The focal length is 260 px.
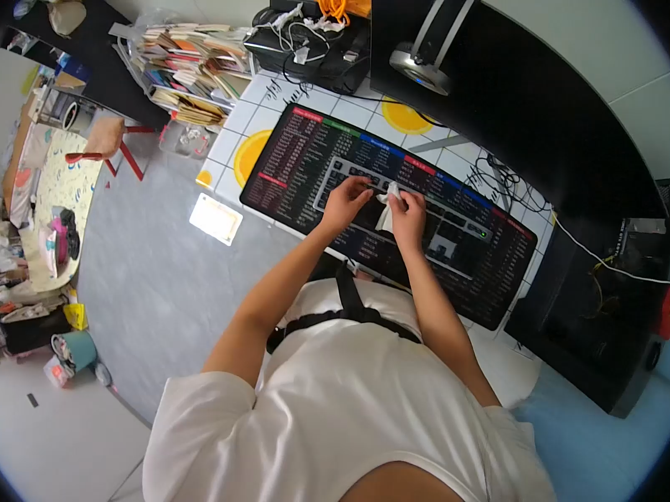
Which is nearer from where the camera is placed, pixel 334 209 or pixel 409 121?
pixel 334 209

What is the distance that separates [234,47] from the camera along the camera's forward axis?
0.556m

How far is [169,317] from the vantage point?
1.596m

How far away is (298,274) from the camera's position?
40.7 cm

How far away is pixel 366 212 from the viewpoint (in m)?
0.572

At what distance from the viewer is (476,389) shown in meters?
0.270

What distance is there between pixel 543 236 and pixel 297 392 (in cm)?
69.4

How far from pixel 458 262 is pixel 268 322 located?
0.449 metres

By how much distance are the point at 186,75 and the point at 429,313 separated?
1.363m

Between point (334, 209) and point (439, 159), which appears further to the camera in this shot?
point (439, 159)

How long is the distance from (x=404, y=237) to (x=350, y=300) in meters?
0.141

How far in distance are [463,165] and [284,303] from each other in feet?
1.682

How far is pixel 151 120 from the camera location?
1.267 meters

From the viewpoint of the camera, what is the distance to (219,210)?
3821 millimetres

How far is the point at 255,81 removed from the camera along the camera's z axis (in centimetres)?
60.2

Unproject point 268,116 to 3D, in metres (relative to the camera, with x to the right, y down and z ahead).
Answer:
(-0.172, -0.350, 0.592)

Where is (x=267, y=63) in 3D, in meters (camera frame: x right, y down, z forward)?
(-0.177, -0.501, 0.537)

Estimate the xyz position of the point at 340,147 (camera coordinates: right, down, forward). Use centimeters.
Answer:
(1.5, -24.5, 57.8)

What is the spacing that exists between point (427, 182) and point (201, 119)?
1049 millimetres

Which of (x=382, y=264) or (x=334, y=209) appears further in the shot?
(x=382, y=264)

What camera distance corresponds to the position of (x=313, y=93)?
1.916 ft
